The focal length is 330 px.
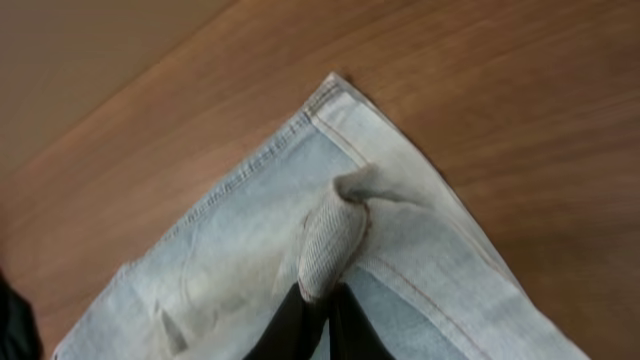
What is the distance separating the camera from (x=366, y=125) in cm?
22.5

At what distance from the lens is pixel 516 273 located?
170mm

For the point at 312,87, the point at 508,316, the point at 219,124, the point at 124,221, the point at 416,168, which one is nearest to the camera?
the point at 508,316

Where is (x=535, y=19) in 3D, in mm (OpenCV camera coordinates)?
(125, -91, 184)

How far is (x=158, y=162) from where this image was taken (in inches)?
13.26

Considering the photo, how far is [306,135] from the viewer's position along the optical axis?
25.0 cm

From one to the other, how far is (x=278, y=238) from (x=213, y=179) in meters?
0.090

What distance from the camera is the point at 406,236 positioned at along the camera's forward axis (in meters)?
0.199

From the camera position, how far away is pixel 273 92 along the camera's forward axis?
0.273m

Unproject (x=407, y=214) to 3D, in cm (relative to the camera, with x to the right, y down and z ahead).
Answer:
(5.6, 2.2, 20.1)

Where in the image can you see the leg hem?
(335,235)

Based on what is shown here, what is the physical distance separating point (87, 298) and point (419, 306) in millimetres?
370

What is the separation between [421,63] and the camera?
21.3cm

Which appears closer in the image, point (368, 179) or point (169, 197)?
point (368, 179)

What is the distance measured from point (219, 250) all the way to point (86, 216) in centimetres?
23.0

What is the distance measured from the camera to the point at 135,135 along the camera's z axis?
36.5 cm

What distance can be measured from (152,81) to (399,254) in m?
0.328
